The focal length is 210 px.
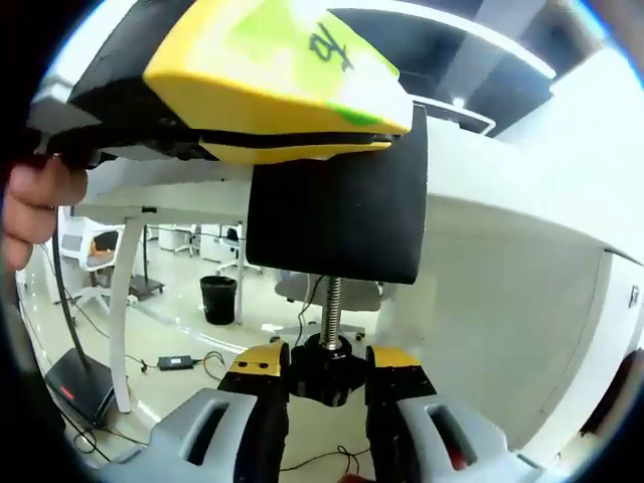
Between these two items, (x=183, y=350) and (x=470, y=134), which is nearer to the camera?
(x=470, y=134)

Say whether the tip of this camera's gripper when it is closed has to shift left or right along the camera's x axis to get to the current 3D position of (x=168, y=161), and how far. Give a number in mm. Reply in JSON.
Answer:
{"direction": "left", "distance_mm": 76}

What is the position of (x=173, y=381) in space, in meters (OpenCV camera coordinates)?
(-0.680, 0.604, 0.574)

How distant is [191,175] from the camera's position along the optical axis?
0.206 feet

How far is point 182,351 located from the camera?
808 millimetres

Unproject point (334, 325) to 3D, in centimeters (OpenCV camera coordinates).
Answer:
(0.1, 3.5, 8.5)

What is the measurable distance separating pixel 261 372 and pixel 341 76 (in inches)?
4.04

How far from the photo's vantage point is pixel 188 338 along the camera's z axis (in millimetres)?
943

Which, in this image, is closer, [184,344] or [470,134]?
[470,134]

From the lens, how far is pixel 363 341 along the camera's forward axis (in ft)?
4.030

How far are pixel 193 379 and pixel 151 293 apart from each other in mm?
1202

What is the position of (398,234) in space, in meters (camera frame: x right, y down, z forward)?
(0.017, -0.002, 0.053)

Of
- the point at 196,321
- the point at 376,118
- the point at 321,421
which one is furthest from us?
the point at 196,321

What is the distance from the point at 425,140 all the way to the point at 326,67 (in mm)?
32

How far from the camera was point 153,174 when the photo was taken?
0.064 meters

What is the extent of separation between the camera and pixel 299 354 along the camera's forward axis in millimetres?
88

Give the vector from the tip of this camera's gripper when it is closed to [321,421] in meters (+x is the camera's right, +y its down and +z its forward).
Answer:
(-0.048, 0.619, 0.463)

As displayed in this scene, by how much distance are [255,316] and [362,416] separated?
108.2 cm

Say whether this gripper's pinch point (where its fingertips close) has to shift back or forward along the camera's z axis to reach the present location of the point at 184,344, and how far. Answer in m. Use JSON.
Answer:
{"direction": "forward", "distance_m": 0.746}

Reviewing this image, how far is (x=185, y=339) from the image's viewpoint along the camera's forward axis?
0.924 meters

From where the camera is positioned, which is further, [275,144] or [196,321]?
[196,321]

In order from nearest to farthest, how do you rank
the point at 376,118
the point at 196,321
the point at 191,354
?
the point at 376,118, the point at 191,354, the point at 196,321

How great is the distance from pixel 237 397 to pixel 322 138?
0.270 ft

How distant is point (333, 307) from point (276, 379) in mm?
39

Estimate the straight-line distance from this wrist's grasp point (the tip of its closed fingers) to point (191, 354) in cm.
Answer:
113.7

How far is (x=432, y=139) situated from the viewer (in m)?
0.052

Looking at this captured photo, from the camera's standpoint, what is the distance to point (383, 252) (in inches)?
2.12
